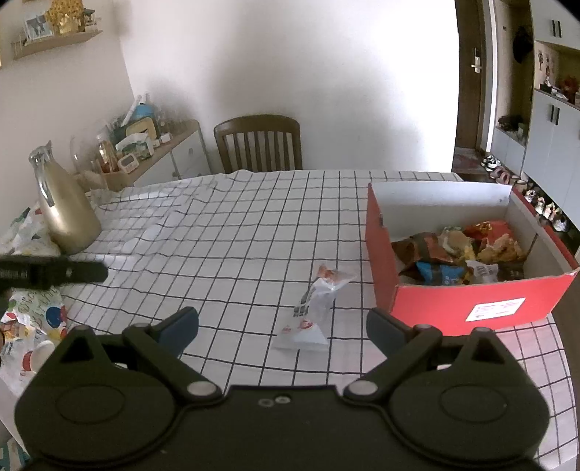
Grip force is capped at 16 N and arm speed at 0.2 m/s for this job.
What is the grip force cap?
16 N
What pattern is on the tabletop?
Thin stripes
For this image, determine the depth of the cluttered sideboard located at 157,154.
The cluttered sideboard located at 157,154 sits about 100.8 cm away.
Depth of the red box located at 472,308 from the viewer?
Maybe 24.9 cm.
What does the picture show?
A black gripper faces a table in a home, with an open box of packets and a small pale item on it, and a chair and cabinets behind.
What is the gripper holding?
Nothing
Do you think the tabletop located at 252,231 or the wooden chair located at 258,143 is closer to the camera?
The tabletop.
